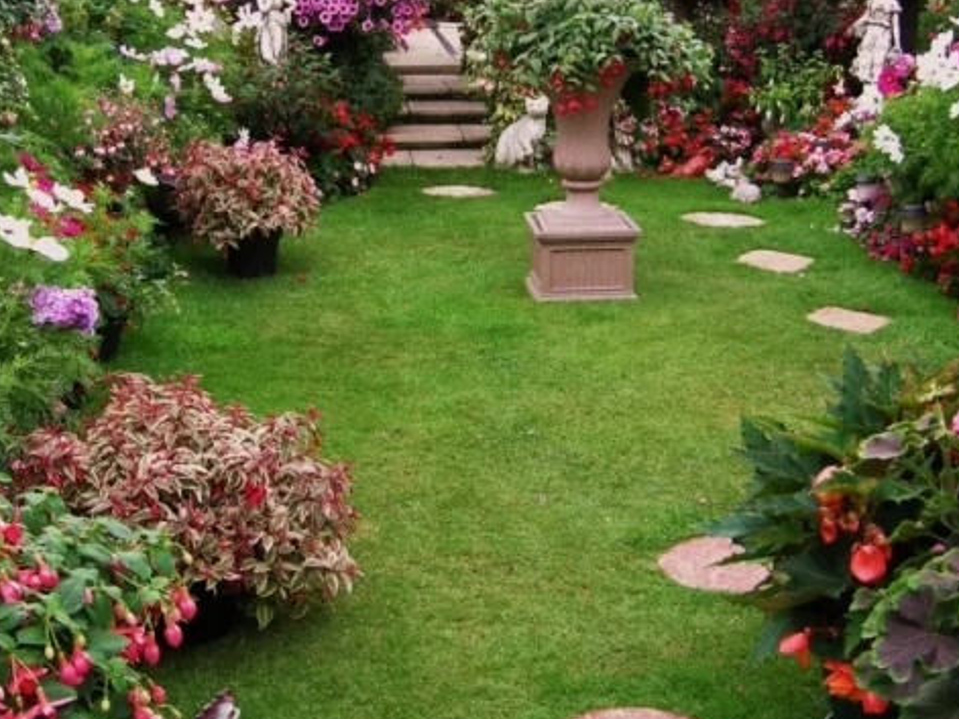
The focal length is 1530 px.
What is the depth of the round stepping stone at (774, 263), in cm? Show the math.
Opposite edges: (740, 255), (808, 267)
Actual size ≈ 35.2 cm
Size in pixels = √((808 − 740)² + (267 − 255)²) = 69 px
Depth = focal length × actual size ÷ size in pixels = 1530 × 35.2 ÷ 69 = 780.5 cm
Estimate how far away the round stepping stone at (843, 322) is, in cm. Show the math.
Opposite edges: (808, 314), (883, 328)
Actual size ≈ 33.6 cm
Size in pixels = √((883 − 808)² + (328 − 314)²) = 76 px
Depth = focal length × actual size ÷ size in pixels = 1530 × 33.6 ÷ 76 = 676.4 cm
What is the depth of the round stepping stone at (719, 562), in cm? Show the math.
Opposite edges: (658, 557), (769, 572)
Actual size ≈ 31.0 cm
Size in pixels = √((769 − 658)² + (572 − 557)²) = 112 px
Depth = focal length × actual size ÷ size in pixels = 1530 × 31.0 ÷ 112 = 423.5 cm
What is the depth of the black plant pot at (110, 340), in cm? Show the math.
Opposite edges: (115, 316), (103, 363)
Actual size ≈ 19.0 cm
Size in pixels = √((115 − 103)² + (363 − 316)²) = 49 px
Depth = focal length × actual size ÷ size in pixels = 1530 × 19.0 ÷ 49 = 593.3 cm
